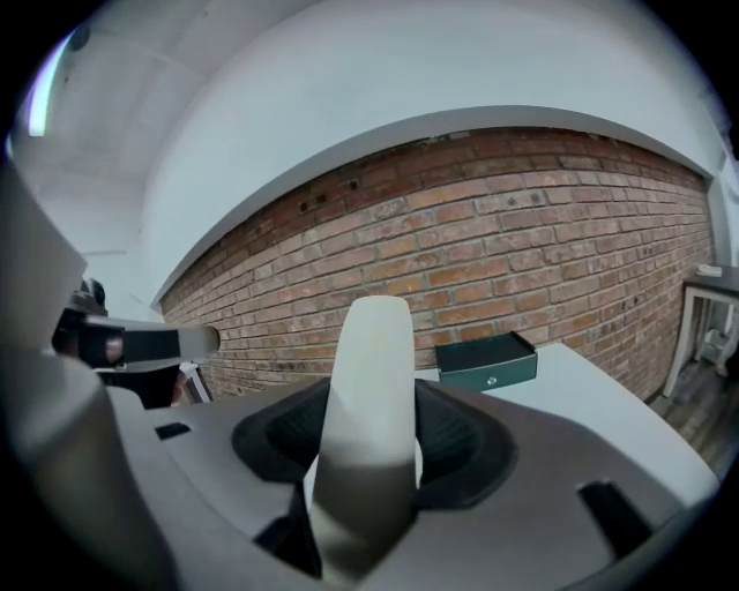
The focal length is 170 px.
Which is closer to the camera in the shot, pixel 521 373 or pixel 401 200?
pixel 521 373

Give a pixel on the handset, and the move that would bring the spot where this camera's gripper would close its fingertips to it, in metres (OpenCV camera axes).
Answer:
(371, 393), offset (0.007, -0.004, -0.026)

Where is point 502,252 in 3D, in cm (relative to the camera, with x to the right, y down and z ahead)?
(37.1, -12.2, 42.1)

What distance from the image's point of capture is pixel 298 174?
0.448 m

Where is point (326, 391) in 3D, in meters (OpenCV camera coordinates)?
(-0.024, 0.051, 0.084)

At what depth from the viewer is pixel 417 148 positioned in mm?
436

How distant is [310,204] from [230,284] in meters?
0.589

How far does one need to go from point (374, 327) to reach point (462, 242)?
1.503 ft

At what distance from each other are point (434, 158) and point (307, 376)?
3.000 feet

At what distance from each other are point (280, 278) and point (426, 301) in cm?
54.5

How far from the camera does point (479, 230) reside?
1.415 ft

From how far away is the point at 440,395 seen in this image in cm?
7.1

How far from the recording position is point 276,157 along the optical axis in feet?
1.344

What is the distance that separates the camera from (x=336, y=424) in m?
0.076

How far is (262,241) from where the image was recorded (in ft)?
2.095

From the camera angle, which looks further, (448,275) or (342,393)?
(448,275)

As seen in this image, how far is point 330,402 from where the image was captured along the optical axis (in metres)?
0.083

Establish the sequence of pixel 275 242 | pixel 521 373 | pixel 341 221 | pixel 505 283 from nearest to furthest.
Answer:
pixel 521 373 < pixel 505 283 < pixel 341 221 < pixel 275 242
